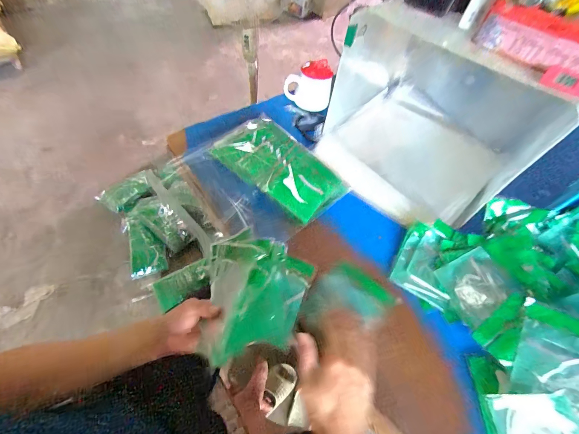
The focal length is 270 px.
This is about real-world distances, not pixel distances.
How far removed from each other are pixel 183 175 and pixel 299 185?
0.823ft

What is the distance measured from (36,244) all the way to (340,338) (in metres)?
1.939

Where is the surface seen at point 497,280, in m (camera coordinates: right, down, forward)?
(0.348, 0.106, 0.455)

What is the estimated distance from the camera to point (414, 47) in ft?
2.033

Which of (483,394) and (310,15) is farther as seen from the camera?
(310,15)

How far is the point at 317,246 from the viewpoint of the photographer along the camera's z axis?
1.636ft

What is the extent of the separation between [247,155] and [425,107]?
1.603 ft

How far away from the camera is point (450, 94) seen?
0.662 m

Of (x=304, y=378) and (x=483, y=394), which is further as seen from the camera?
(x=483, y=394)

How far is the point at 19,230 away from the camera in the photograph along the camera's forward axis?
61.99 inches

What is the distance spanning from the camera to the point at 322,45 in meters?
2.120

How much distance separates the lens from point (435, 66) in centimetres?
63.9

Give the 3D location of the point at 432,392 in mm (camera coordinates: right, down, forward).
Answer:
(204, 251, 390)

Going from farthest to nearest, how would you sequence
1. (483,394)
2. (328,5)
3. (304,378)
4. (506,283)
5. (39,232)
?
1. (328,5)
2. (39,232)
3. (506,283)
4. (483,394)
5. (304,378)

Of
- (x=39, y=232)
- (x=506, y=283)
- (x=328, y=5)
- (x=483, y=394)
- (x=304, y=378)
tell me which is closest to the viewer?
(x=304, y=378)

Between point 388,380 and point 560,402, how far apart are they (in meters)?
0.224

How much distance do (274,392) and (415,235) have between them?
2.475 feet

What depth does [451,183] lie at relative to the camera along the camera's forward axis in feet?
2.191

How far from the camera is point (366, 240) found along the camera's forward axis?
0.517 m

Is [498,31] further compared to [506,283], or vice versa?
[506,283]

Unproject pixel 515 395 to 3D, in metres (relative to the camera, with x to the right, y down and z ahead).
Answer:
(0.311, 0.246, 0.374)

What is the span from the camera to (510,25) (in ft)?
1.171

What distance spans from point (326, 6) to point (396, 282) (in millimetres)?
2295
